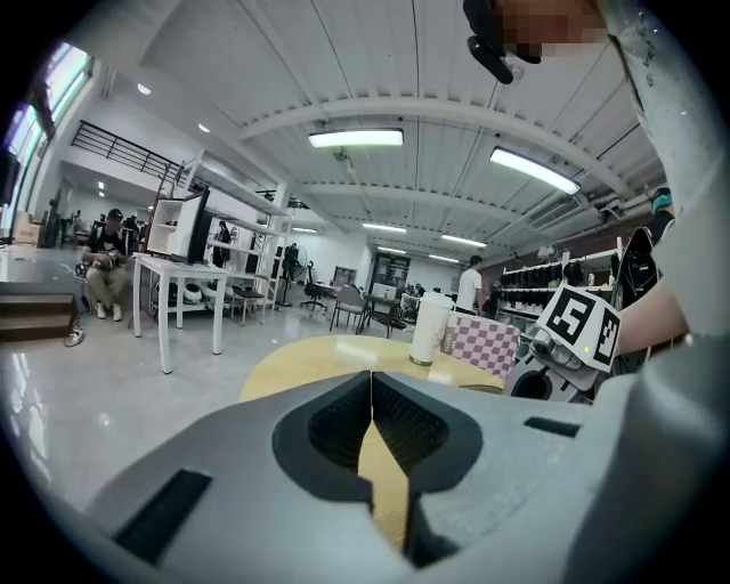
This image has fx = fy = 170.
**Question:** Please determine whether point x=324, y=229 is closer to the camera than point x=351, y=135. Reply YES or NO.
**Answer:** NO

**Question:** Is it point x=441, y=238 or point x=525, y=286 that's farther from the camera?
**Answer:** That would be point x=441, y=238.

**Question:** whats closer to the camera point x=448, y=259 or point x=273, y=191
**Answer:** Closer: point x=448, y=259

